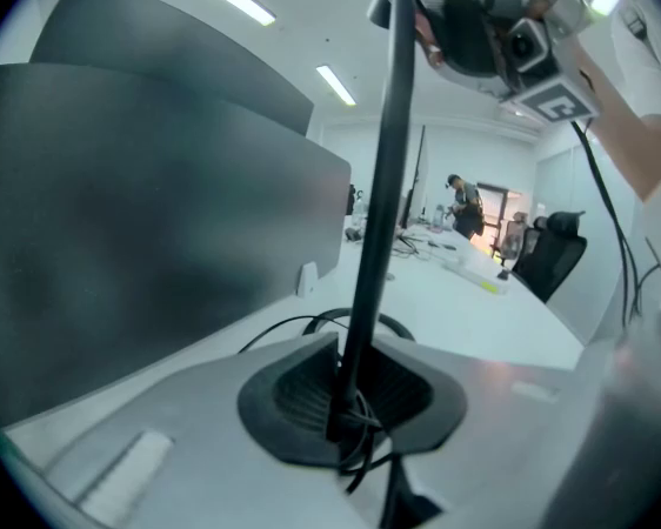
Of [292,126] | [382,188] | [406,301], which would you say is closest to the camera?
[382,188]

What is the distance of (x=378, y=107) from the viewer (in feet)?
10.590

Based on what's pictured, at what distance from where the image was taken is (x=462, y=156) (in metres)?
2.826

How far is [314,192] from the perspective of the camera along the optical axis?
0.279 m

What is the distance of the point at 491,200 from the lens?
2769 millimetres

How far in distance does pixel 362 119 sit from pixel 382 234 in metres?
4.902

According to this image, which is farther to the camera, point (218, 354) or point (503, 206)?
point (503, 206)

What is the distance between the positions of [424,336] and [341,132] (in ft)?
16.106

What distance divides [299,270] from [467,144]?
463.7 cm

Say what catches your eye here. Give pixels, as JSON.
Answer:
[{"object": "black cable", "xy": [367, 459]}, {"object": "dark monitor", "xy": [142, 225]}]

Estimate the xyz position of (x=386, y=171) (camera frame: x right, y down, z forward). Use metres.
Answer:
(0.022, -0.037, 0.062)

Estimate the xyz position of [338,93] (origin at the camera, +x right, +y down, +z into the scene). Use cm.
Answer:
(8.5, -310.6, 240.3)

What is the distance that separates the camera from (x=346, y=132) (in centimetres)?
370.6

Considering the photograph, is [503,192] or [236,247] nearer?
[236,247]

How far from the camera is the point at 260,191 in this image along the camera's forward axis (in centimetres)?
19.3

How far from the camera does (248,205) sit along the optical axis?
0.611 feet

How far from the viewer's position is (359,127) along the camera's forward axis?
3.547 meters

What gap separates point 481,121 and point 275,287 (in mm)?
4956
